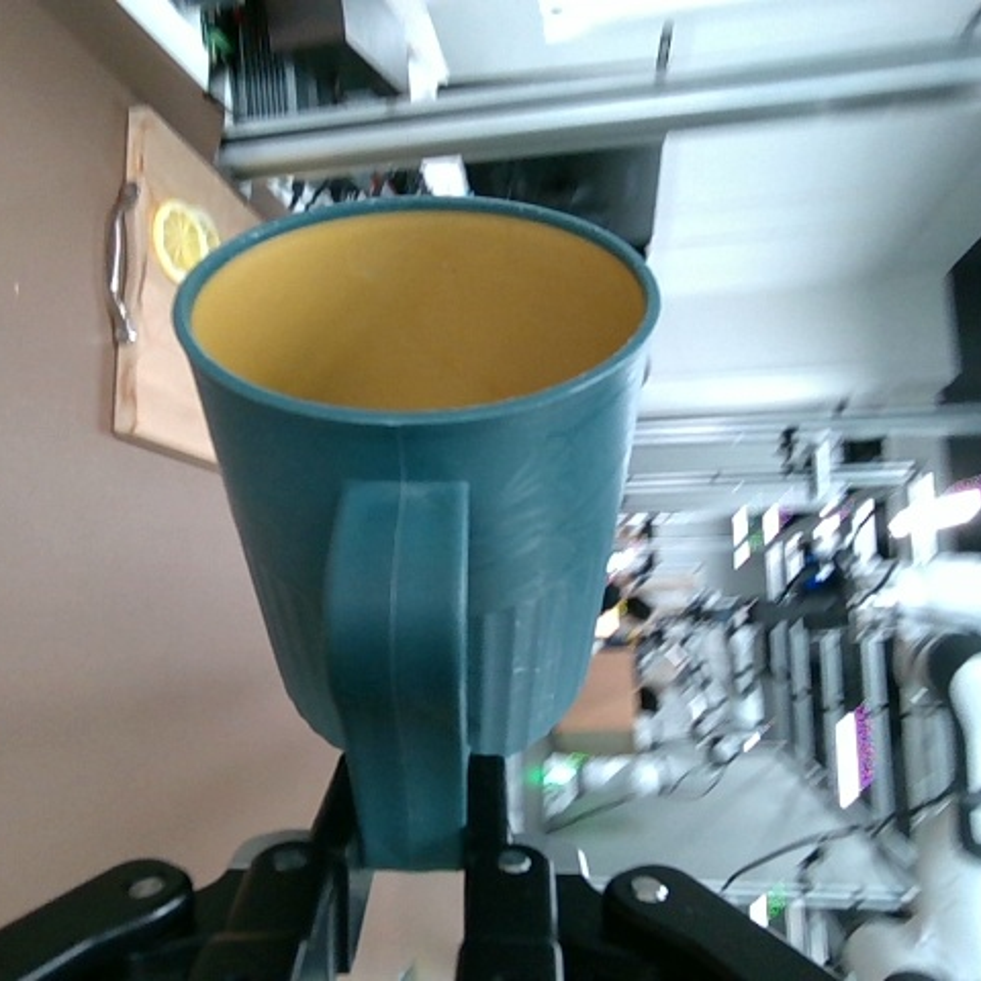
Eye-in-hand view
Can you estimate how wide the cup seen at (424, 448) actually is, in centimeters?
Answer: 6.0
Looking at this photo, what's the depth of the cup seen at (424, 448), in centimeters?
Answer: 9.8
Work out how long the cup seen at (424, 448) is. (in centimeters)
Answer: 10.5
